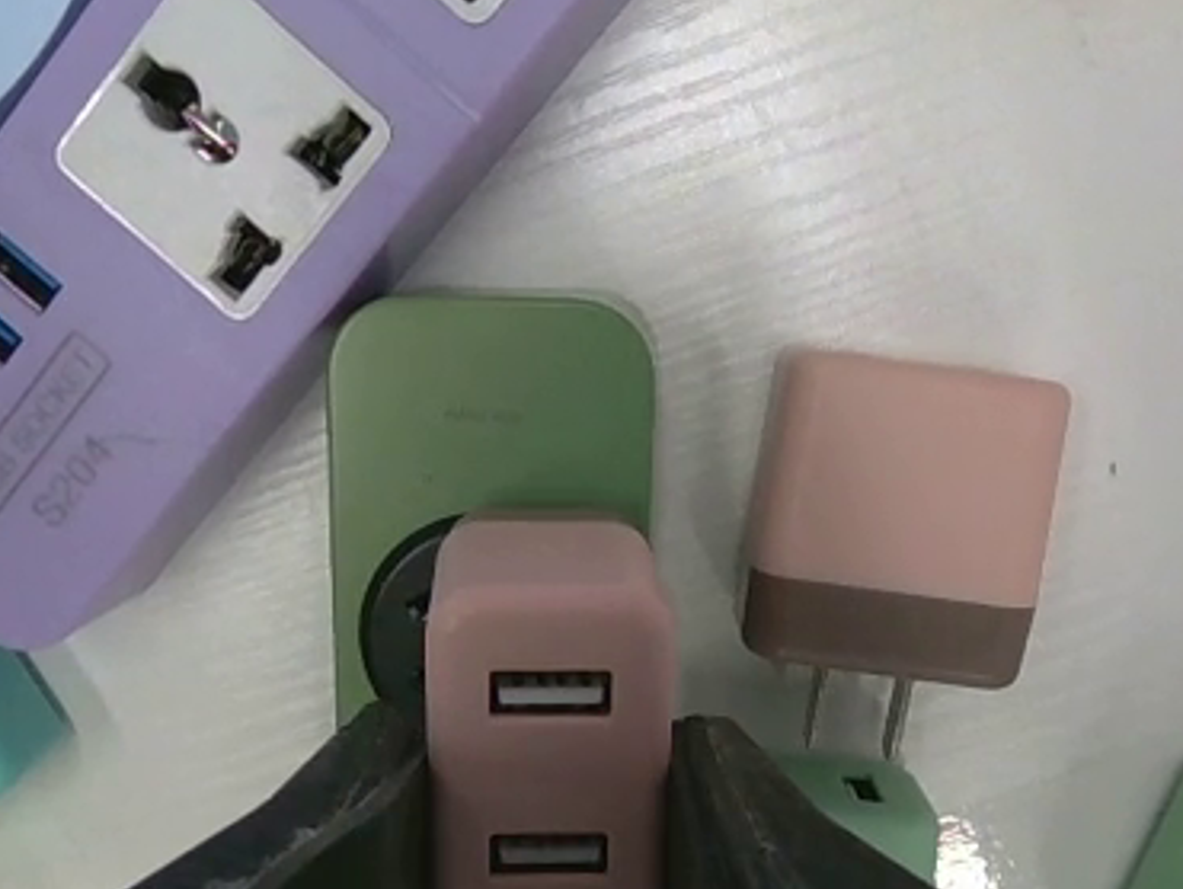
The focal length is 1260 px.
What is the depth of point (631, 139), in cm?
18.9
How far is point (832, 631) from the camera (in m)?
0.179
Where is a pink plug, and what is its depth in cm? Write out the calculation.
Position in the image: (554, 637)
Endpoints: (430, 729), (669, 729)
Span in the image = 669 - 430 = 239 px
Actual span ≈ 2.5 cm
Depth = focal length · actual span / span in the image = 1260 · 2.5 / 239 = 13.2 cm
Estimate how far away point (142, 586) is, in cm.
20.2
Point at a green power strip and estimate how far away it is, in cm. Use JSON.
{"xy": [474, 404], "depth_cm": 17.2}
